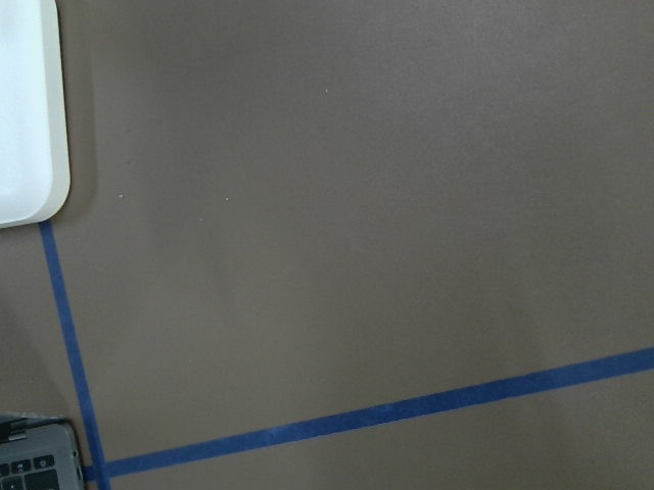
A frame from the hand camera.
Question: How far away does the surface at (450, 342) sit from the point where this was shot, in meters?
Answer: 0.244

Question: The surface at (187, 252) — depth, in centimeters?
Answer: 28.1

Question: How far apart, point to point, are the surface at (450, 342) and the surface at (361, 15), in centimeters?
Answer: 18.3

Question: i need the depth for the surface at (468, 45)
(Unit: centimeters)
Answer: 24.6

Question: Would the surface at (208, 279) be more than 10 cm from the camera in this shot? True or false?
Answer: true

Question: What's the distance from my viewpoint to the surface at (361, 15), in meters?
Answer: 0.260

